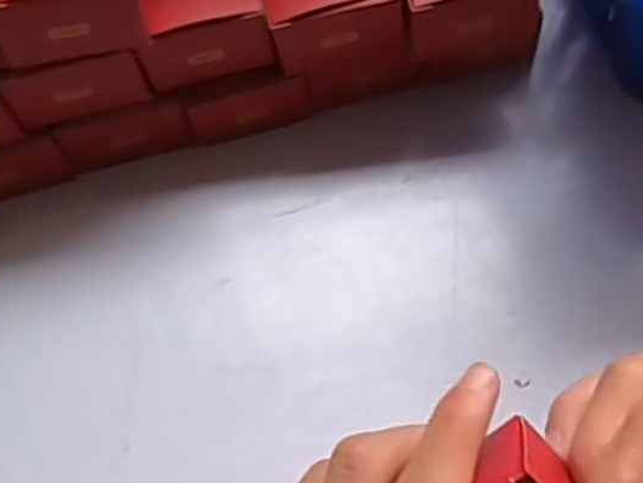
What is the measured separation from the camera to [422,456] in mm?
197

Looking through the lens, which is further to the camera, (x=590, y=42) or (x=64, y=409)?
(x=590, y=42)

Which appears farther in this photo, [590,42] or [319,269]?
[590,42]

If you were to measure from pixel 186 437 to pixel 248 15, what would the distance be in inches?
6.19

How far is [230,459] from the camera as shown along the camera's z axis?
0.994ft

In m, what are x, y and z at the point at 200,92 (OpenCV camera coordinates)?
(-0.049, -0.060, 0.343)

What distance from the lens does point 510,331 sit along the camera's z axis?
1.028ft

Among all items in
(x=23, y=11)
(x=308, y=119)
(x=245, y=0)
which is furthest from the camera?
(x=308, y=119)

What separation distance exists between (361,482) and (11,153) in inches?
8.20

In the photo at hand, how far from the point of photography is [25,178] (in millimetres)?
347

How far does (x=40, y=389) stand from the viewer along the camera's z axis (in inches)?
12.56

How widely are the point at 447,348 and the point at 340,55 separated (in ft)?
0.404

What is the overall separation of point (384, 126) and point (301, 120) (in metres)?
0.037

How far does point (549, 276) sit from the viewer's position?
32.4cm

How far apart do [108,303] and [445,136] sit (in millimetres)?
156

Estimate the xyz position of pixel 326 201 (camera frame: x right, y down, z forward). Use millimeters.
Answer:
(2, -17, 349)

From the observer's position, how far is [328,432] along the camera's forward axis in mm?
307

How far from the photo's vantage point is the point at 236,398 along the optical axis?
1.027 feet

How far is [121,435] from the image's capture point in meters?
0.307

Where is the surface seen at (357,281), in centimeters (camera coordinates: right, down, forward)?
(1.4, 1.6, 33.0)

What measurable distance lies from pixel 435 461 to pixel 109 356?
167 mm

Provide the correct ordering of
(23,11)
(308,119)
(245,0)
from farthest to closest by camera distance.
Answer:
(308,119), (245,0), (23,11)

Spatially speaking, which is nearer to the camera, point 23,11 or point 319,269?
point 23,11
